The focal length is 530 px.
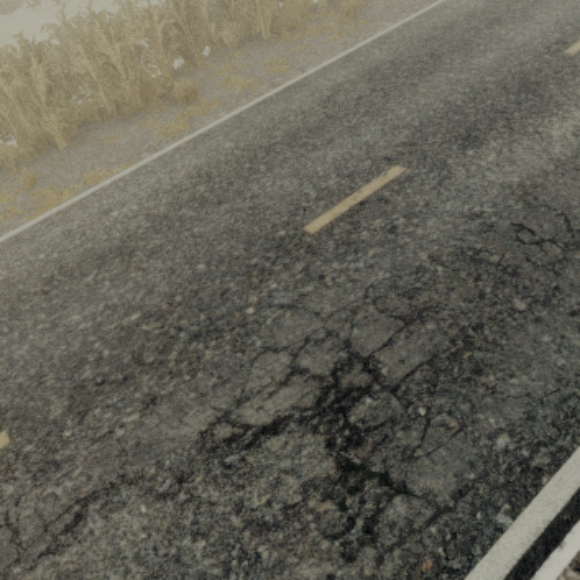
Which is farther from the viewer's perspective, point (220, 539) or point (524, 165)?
point (524, 165)

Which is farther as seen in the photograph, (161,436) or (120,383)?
(120,383)

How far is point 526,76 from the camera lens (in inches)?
344

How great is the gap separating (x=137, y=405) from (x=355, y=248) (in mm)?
3069

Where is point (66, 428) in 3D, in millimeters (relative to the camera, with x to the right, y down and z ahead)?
(-2215, 1355, 4993)

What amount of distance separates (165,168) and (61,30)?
711 cm

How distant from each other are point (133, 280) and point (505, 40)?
7.99 metres

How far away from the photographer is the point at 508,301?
5.64 m

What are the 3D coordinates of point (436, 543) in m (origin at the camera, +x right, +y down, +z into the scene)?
(1.06, 1.88, 4.15)

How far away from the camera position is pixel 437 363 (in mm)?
5189

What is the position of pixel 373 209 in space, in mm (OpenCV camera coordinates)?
(1023, -1035, 6834)

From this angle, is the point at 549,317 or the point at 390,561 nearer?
the point at 390,561

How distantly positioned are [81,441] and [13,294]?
2.69 meters

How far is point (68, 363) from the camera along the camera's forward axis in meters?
5.56

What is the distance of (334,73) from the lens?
32.8 feet

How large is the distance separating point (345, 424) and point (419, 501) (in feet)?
2.78

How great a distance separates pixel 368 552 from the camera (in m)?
4.12

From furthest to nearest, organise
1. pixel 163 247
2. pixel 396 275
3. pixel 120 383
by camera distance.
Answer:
pixel 163 247, pixel 396 275, pixel 120 383

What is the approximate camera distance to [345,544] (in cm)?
416

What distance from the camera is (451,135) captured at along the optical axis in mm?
7808

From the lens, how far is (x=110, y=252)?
689 cm

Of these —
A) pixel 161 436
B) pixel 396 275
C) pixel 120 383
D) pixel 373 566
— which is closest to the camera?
pixel 373 566

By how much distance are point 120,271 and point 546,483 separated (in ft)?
16.4
